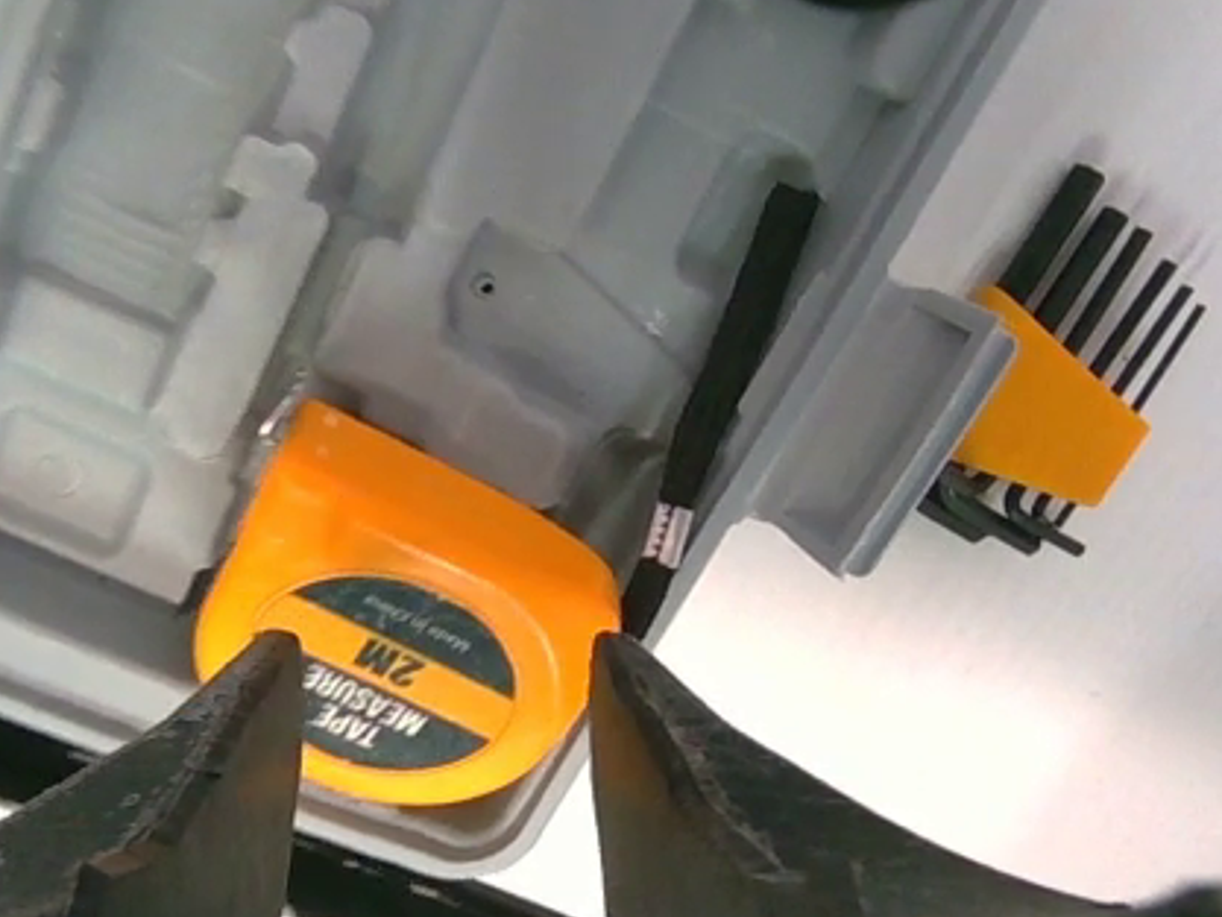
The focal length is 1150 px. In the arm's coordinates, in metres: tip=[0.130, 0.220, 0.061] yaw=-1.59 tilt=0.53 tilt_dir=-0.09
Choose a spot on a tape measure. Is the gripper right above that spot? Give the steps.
Tape measure: pixel (443, 610)
Spot straight below the gripper: (438, 597)
Error right in the image ≈ 0.001 m
Error up in the image ≈ -0.003 m
Image right, in the arm's axes = (cos(yaw), sin(yaw)) = (cos(-1.59), sin(-1.59)) = (-0.019, -1.000)
Image up, in the arm's axes = (-sin(yaw), cos(yaw)) = (1.000, -0.019)
Move = error right × image right + error up × image up = 0.001 × (-0.019, -1.000) + (-0.003) × (1.000, -0.019) = (-0.003, -0.001) m
New position = tip + move = (0.130, 0.220) + (-0.003, -0.001) = (0.127, 0.219) m
Length of the move = √((-0.003)² + (-0.001)²) = 0.003 m
Lined up (within 0.02 m)? 0.003 < 0.02, so yes
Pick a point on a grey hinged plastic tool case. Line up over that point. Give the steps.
Grey hinged plastic tool case: pixel (411, 112)
Spot straight below the gripper: (438, 597)
Error right in the image ≈ -0.003 m
Error up in the image ≈ 0.065 m
Image right, in the arm's axes = (cos(yaw), sin(yaw)) = (cos(-1.59), sin(-1.59)) = (-0.019, -1.000)
Image up, in the arm's axes = (-sin(yaw), cos(yaw)) = (1.000, -0.019)
Move = error right × image right + error up × image up = -0.003 × (-0.019, -1.000) + 0.065 × (1.000, -0.019) = (0.065, 0.002) m
New position = tip + move = (0.130, 0.220) + (0.065, 0.002) = (0.195, 0.222) m
Length of the move = √(0.065² + 0.002²) = 0.065 m
Lined up before the move (within 0.02 m)? 0.065 ≥ 0.02, so no
